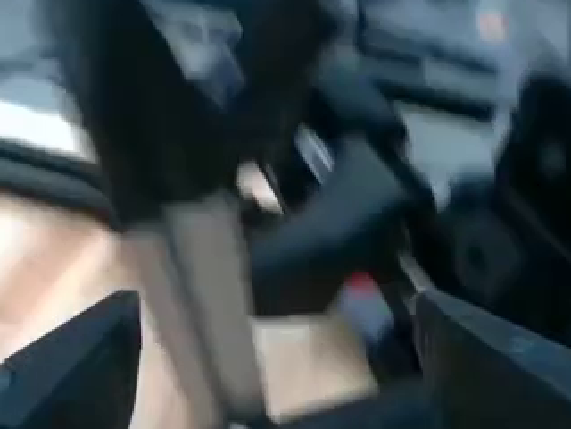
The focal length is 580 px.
lens-to-pixel column 507, row 410 distance - 0.08 m
range to pixel column 318, row 283 - 0.17 m
pixel column 25, row 308 range from camera - 0.42 m
